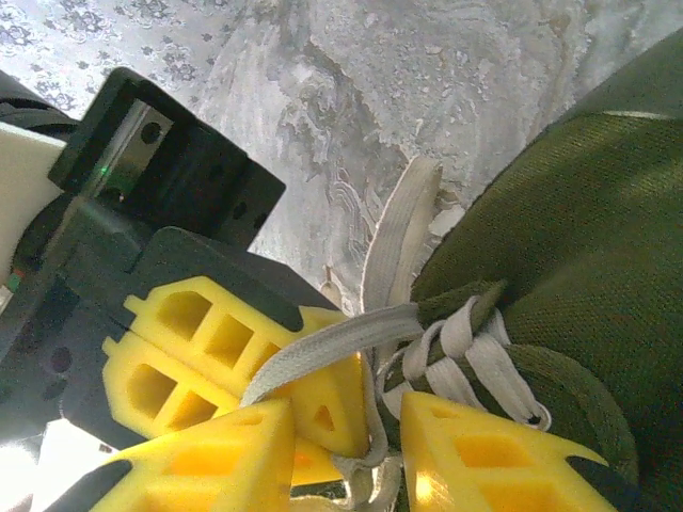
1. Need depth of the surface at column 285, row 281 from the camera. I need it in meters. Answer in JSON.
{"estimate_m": 0.112}
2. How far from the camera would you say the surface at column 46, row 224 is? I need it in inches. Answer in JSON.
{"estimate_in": 4.2}
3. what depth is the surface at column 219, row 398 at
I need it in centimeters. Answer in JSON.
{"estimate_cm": 9.5}
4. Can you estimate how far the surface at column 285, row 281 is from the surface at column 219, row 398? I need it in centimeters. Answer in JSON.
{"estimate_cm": 3.3}
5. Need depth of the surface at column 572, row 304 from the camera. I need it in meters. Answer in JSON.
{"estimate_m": 0.091}
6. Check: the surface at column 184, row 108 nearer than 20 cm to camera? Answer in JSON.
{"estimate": true}
